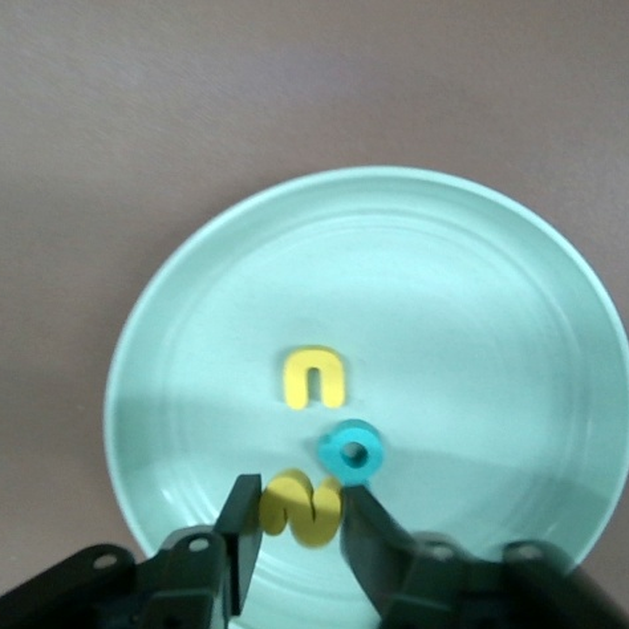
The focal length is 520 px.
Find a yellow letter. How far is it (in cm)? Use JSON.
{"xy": [288, 500], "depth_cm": 14.8}
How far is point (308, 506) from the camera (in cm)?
14.6
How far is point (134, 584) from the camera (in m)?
0.108
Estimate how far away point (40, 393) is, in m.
0.211
